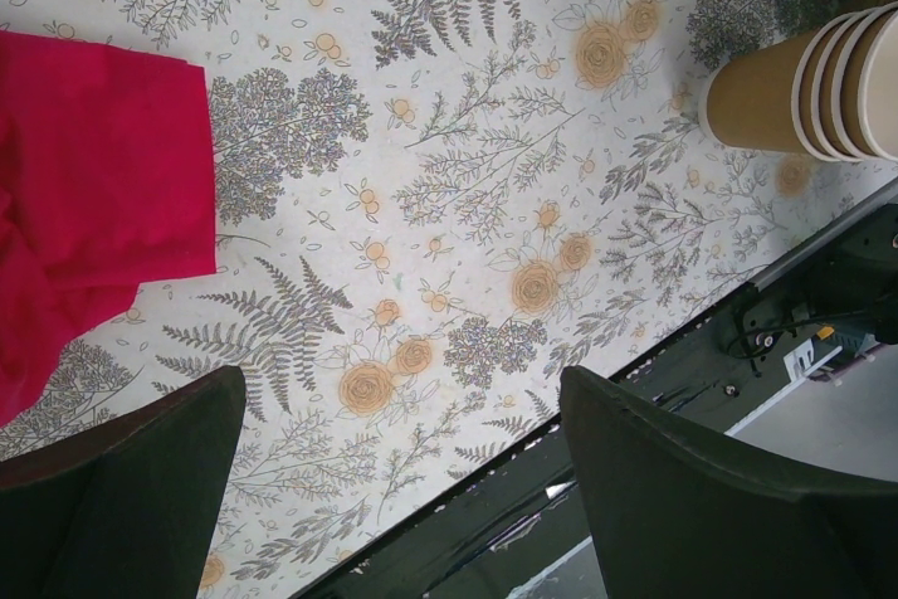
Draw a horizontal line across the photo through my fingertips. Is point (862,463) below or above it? Below.
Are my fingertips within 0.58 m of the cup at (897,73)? Yes.
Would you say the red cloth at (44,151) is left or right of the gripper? Left.
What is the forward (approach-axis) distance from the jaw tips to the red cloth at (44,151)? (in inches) Around 6.3 in.
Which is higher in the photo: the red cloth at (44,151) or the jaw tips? The red cloth at (44,151).
